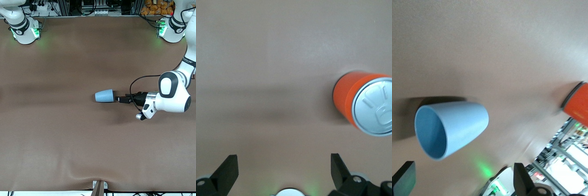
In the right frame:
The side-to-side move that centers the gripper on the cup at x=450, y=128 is 0.8 inches to the left.
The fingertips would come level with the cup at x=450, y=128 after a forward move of 1.9 inches.
